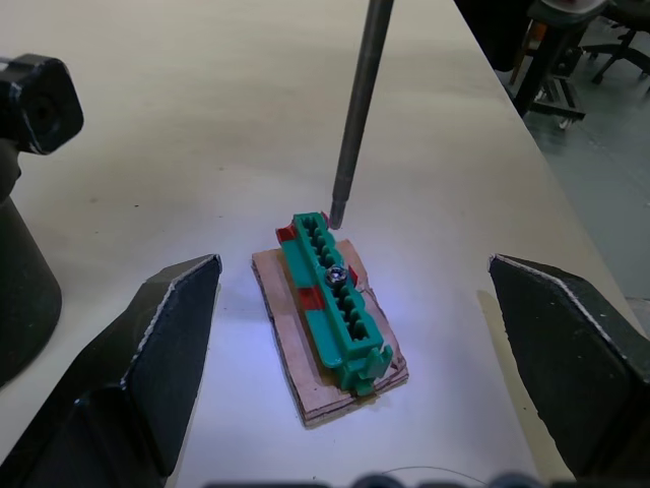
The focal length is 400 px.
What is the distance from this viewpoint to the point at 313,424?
0.285ft

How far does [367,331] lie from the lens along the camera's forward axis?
0.088 meters

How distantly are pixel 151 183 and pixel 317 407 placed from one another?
9.8cm

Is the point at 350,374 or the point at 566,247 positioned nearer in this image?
the point at 350,374

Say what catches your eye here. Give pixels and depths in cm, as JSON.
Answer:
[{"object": "small green-and-tan block", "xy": [332, 304], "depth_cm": 9.3}]

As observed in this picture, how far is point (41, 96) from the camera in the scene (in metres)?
0.061

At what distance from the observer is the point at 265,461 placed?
0.080 metres

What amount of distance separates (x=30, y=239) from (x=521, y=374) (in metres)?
0.115

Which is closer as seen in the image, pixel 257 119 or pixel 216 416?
pixel 216 416

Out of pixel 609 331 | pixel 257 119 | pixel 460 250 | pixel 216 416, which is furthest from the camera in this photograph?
pixel 257 119

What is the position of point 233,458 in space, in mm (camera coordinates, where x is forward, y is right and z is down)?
(80, -18, 43)

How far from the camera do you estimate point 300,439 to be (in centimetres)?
8.4

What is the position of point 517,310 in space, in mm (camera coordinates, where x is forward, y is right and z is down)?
(85, 41, 14)

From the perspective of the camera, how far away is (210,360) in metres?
0.096

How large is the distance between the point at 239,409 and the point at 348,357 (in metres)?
0.027

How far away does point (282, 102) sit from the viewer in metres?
0.194

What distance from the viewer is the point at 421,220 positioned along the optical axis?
0.451ft
